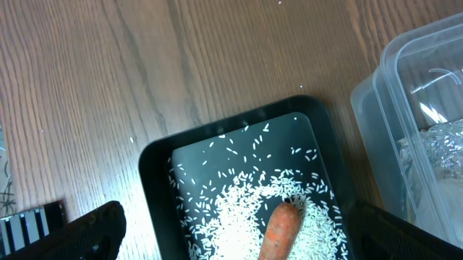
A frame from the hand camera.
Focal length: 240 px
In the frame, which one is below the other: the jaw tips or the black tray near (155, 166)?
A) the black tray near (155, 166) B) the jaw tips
B) the jaw tips
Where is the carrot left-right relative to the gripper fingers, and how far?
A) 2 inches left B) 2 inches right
B) 2 inches right
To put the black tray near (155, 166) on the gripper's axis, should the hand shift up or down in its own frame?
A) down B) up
A) down
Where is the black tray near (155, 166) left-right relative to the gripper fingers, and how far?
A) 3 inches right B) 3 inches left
B) 3 inches left
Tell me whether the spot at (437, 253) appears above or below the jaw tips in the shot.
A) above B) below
B) below
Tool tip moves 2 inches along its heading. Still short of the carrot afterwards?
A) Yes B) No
A) Yes
